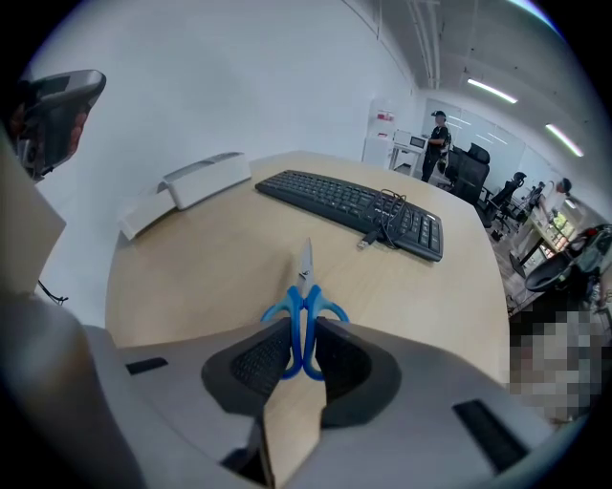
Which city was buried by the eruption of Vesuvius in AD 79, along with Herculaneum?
Pompeii was buried in that eruption.
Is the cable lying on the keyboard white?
No, it's dark.
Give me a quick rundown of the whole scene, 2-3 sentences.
A grey gripper with black pads is at a pair of blue-handled scissors over a light wood tabletop. Further back on the table are a black keyboard with a dark cable lying on it and a white box with a grey top. Behind it is an office space with black chairs, ceiling strip lights and a couple of people.
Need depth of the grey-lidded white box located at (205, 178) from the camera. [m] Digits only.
0.322
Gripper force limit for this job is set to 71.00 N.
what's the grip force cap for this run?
The gripper force limit is 71.00 N.
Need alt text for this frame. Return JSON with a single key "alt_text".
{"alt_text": "Wrist-camera view of a gripper at a pair of blue-handled scissors on a light wooden table, with a black keyboard and a white box behind, in an office"}
